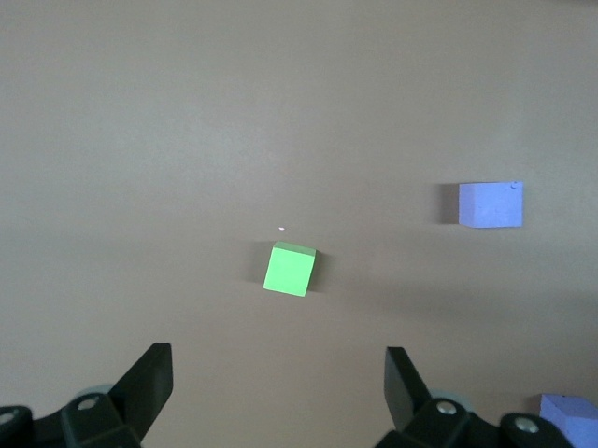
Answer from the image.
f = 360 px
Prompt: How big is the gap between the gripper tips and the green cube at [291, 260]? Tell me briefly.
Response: Around 337mm to the green cube at [291, 260].

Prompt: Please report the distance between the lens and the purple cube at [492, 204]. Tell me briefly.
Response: Roughly 476mm from the viewpoint.

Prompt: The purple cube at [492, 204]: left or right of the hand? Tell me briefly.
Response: Right, no doubt.

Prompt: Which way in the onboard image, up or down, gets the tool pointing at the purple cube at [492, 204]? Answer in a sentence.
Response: Shift up.

